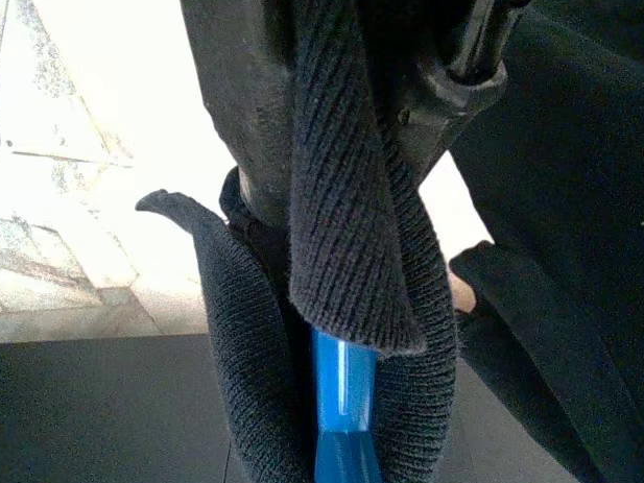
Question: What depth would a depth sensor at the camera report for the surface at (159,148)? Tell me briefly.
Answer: 821 millimeters, roughly.

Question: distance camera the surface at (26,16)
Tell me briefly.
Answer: Maybe 690 millimeters.

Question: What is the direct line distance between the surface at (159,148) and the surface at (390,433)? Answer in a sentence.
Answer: That's roughly 844 millimeters.

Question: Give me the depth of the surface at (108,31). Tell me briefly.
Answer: Depth: 697 millimeters.

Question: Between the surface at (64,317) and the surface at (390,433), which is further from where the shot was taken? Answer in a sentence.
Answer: I think the surface at (64,317).

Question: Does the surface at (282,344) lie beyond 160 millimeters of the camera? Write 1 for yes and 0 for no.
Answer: 0

